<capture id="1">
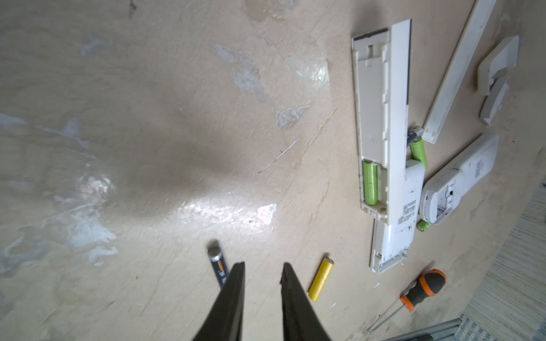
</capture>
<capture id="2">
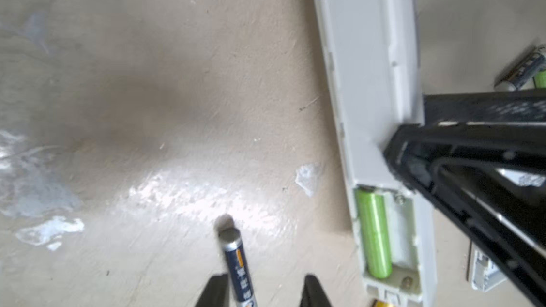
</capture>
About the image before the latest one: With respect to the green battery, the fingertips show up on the left side of the frame.
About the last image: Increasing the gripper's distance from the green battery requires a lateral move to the left.
